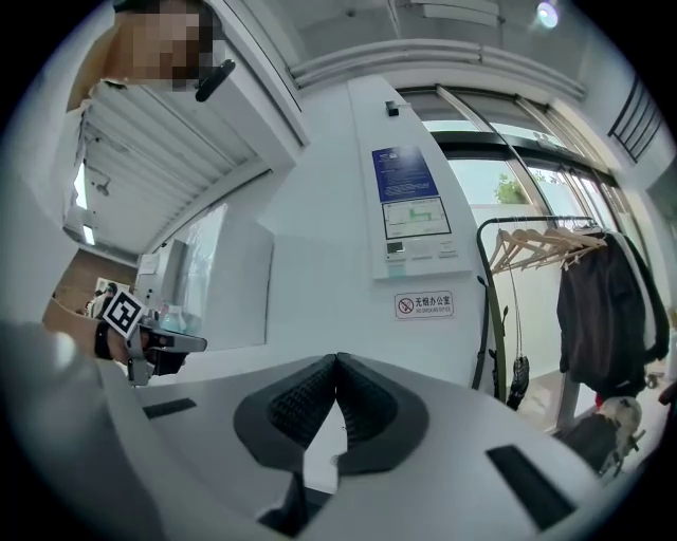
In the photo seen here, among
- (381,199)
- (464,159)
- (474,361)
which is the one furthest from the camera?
(464,159)

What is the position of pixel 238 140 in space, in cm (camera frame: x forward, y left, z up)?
(107.1, 93.3, 122.8)

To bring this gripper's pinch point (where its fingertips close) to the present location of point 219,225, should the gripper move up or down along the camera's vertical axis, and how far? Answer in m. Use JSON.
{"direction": "up", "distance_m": 0.270}

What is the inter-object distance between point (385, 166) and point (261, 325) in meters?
1.184

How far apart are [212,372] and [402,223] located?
101.1 cm

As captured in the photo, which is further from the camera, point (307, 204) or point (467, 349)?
point (307, 204)

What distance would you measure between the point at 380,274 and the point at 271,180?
1261 millimetres

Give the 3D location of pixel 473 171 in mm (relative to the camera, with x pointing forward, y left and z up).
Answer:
(1053, -1223, 924)

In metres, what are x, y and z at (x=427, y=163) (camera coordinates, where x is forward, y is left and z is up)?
(0.764, -0.523, 0.648)

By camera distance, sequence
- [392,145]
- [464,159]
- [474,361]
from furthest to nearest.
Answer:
1. [464,159]
2. [392,145]
3. [474,361]

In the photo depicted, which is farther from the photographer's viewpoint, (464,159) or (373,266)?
(464,159)

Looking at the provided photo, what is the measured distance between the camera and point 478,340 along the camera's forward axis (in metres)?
0.505

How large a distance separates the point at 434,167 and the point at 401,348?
979 millimetres

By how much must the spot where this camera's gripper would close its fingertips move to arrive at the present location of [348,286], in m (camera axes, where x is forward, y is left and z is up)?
(0.649, -0.050, -0.016)

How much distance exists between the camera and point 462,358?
510 mm

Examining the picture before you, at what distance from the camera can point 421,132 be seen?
851 millimetres

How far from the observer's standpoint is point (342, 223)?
0.860m

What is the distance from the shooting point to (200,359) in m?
0.406

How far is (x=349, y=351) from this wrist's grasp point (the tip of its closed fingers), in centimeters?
64.3

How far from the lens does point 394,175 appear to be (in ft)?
2.648

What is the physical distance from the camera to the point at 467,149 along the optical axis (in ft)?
3.414

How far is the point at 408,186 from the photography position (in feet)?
2.489

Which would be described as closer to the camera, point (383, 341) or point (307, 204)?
point (383, 341)

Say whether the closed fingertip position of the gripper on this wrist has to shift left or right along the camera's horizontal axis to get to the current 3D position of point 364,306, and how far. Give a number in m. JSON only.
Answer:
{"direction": "right", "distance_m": 0.120}

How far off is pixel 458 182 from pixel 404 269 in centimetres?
60.4

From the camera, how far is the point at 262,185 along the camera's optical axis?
4.113ft

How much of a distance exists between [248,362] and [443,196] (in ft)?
4.030
